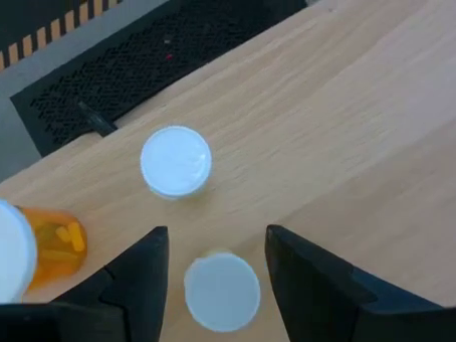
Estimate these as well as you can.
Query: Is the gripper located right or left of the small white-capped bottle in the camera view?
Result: right
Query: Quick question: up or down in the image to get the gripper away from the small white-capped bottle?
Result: down
